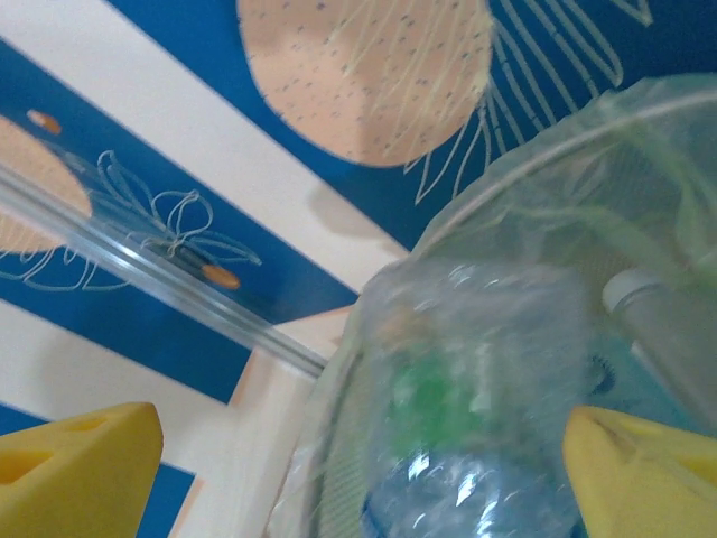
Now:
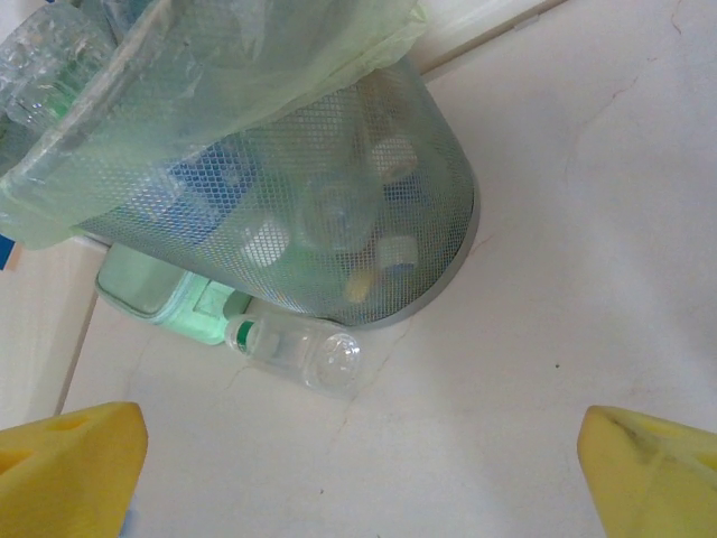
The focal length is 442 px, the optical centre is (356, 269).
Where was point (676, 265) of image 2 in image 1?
out of view
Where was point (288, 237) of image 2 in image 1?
out of view
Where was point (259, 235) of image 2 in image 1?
out of view
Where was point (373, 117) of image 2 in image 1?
out of view
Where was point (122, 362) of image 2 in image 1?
out of view
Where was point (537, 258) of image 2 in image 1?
out of view
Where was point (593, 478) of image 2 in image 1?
on the gripper
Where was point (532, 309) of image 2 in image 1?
out of view
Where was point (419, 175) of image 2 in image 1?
out of view
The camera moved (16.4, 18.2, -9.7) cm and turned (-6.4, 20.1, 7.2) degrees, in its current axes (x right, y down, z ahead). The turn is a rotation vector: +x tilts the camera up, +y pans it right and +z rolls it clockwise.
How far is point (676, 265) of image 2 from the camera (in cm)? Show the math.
In image 1: out of view, so can't triangulate
Depth by eye ≈ 27.8 cm
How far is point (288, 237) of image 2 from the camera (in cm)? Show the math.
In image 1: out of view, so can't triangulate
Depth by eye ≈ 28.0 cm
